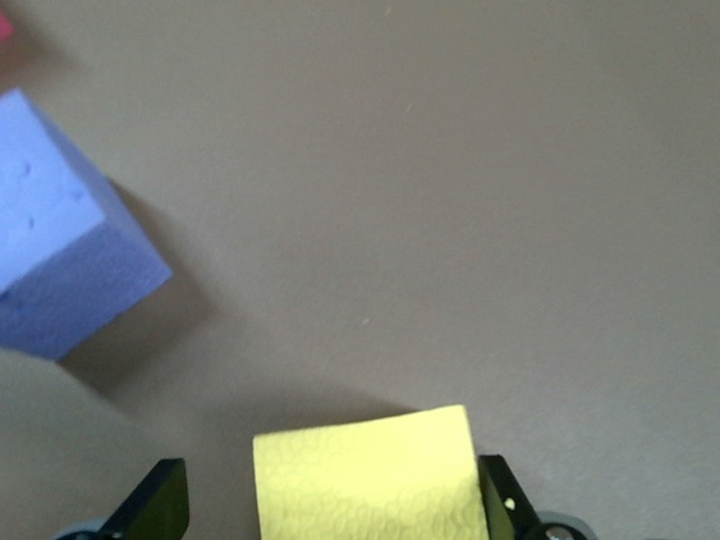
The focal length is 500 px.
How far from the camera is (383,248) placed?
0.21m

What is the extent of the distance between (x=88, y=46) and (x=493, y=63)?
199mm

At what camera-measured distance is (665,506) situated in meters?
0.18

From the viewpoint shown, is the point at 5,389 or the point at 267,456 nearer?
the point at 267,456

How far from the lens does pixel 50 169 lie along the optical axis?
0.524ft

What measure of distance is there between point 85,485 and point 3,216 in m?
0.10

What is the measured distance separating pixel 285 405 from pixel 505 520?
10.2 cm

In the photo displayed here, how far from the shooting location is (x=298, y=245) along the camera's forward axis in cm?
21.6

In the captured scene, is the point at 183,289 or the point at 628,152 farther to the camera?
the point at 628,152

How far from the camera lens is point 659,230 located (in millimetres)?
218

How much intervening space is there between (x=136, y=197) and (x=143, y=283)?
0.05 meters

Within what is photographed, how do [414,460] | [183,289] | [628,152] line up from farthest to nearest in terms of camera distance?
[628,152]
[183,289]
[414,460]

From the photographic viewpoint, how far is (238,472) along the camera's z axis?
188 mm

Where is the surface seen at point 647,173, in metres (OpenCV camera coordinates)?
(0.133, -0.045, 0.227)

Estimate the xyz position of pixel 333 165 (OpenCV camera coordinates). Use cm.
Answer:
(-1.2, -4.7, 22.7)

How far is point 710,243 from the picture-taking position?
0.711 ft

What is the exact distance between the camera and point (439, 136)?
0.761 feet
